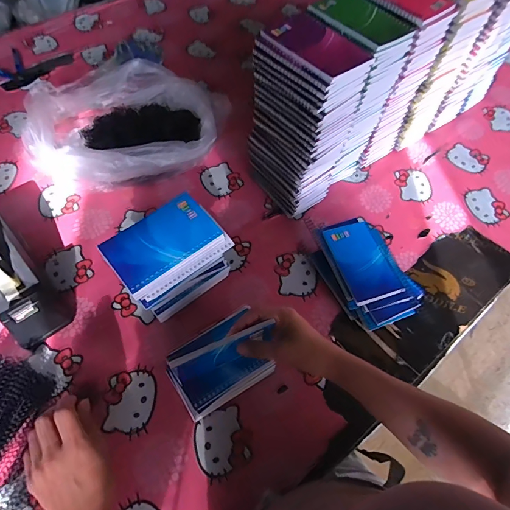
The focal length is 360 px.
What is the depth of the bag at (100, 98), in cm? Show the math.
Edge pixels: (24, 147), (229, 100)
True size ≈ 41.2 cm
Size in the image = √((229 - 24)² + (147 - 100)²) = 210 px
Depth = focal length · true size / size in the image = 360 · 41.2 / 210 = 70.6 cm
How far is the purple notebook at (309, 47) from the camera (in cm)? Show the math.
Edge pixels: (260, 34), (372, 58)
True size ≈ 14.9 cm
Size in the image = √((372 - 260)² + (58 - 34)²) = 115 px
Depth = focal length · true size / size in the image = 360 · 14.9 / 115 = 46.6 cm
